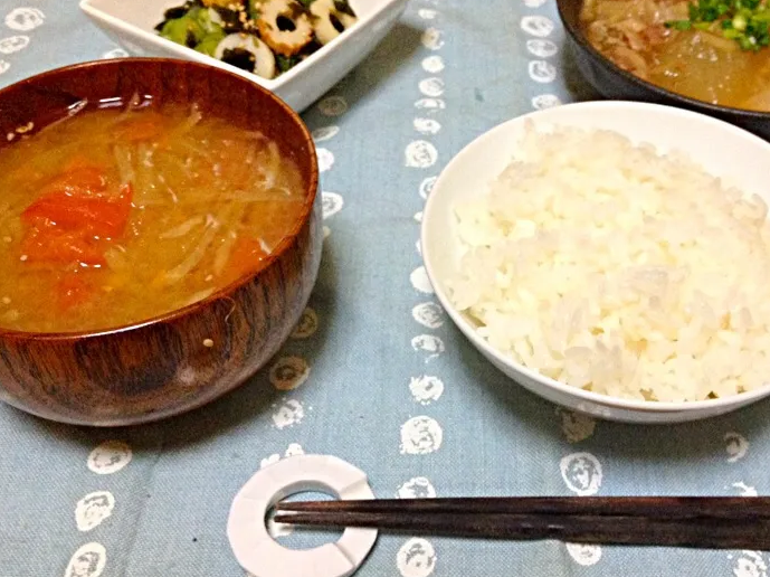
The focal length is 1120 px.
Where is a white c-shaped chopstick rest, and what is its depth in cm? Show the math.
Position in the image: (297, 560)
Opposite edges: (254, 576), (350, 464)
Apparent size = sqrt((350 - 254)**2 + (576 - 464)**2) = 148 px
True size ~ 3.9 cm
Distance = focal length * true size / apparent size = 1120 * 3.9 / 148 = 29.5 cm
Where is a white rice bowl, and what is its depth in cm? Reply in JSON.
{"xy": [639, 259], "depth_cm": 32.9}
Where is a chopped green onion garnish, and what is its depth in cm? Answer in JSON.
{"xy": [739, 8], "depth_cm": 41.5}
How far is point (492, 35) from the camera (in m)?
0.453
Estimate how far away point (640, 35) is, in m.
0.416
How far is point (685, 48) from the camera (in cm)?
40.8
